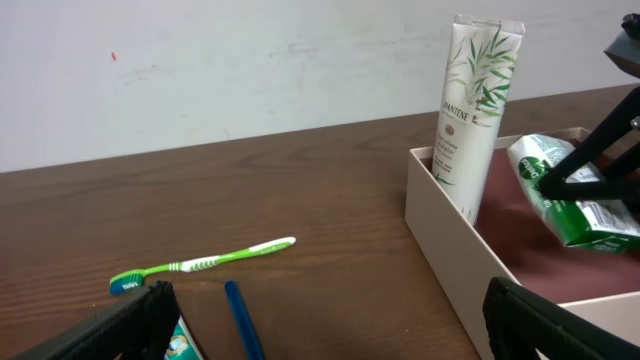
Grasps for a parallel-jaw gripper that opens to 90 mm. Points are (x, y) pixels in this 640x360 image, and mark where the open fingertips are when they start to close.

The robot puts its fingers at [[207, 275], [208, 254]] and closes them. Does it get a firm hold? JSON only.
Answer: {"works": true}

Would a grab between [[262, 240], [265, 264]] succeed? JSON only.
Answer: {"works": false, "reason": "off_balance"}

